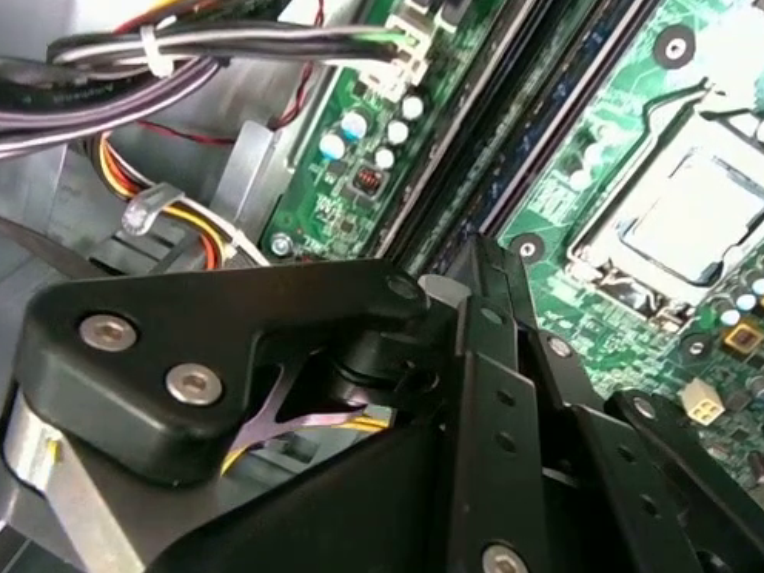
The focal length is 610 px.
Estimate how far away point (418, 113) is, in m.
0.178
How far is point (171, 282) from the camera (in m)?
0.088
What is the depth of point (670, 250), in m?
0.202
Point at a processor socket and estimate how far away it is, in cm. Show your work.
Location: (696, 197)
Edges: (619, 298), (740, 134)
Apparent span = sqrt((740 - 619)^2 + (298 - 134)^2) = 204 px
Actual span ≈ 6.5 cm
Depth = focal length * actual span / apparent span = 610 * 6.5 / 204 = 19.4 cm
